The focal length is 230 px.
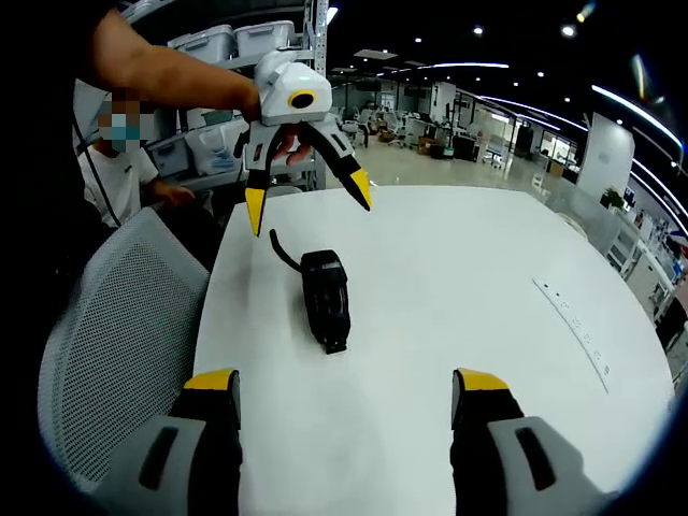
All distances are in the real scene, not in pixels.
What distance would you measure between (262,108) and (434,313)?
324 mm

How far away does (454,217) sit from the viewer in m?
0.499

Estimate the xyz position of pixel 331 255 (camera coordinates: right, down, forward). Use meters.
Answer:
(-0.016, -0.012, 0.244)

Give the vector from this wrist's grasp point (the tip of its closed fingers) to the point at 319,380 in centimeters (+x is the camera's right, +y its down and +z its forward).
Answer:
(-3.3, 5.8, 9.2)

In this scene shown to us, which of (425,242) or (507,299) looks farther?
(425,242)

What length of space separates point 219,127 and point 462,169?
4087 millimetres

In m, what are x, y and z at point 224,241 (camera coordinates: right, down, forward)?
(-0.246, -0.050, 0.407)

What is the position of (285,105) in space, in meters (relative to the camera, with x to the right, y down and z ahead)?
(-0.062, -0.162, 0.182)

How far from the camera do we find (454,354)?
0.238 m

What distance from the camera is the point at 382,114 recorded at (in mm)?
4400

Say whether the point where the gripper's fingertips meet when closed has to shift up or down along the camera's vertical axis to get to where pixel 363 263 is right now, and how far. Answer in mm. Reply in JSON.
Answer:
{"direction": "up", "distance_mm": 65}

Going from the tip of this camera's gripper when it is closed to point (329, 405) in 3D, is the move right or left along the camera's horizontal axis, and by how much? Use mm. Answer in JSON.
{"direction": "left", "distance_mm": 21}

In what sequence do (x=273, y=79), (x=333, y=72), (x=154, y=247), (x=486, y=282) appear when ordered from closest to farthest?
(x=273, y=79) → (x=154, y=247) → (x=486, y=282) → (x=333, y=72)

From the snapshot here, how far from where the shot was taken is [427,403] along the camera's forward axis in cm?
19.4

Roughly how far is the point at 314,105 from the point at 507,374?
15.08 inches

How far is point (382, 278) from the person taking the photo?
1.099 feet

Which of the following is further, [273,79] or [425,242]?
[425,242]

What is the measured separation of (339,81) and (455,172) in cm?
386.7

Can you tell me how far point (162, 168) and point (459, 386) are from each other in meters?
1.616

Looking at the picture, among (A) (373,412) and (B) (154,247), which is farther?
(B) (154,247)

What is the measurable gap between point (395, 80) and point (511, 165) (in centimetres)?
358.2

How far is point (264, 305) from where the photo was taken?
0.956 feet

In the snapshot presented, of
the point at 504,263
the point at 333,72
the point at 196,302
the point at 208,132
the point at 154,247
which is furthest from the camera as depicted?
the point at 333,72

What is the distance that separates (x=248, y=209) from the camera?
8.50 inches

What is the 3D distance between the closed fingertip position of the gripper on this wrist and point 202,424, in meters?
0.090

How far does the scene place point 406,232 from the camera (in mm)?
435

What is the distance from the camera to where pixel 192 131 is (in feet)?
2.456
